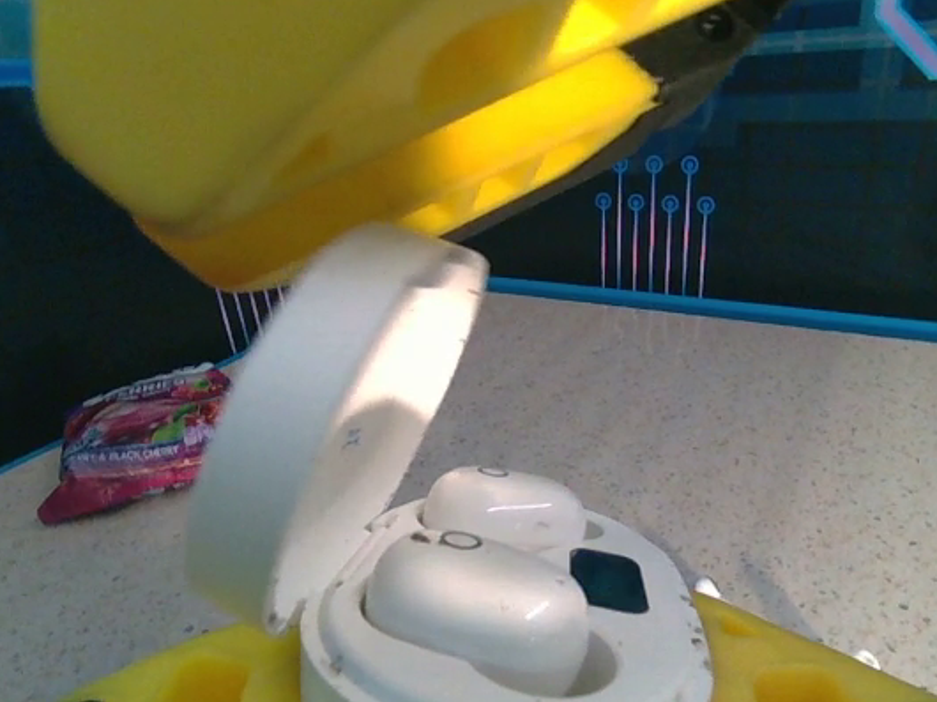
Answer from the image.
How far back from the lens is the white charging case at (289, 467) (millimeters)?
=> 49 mm
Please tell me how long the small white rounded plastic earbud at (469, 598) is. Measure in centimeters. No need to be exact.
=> 2 cm
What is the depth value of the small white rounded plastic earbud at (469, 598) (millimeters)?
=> 59 mm
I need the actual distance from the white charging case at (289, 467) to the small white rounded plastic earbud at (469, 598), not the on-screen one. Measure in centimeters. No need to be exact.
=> 2 cm
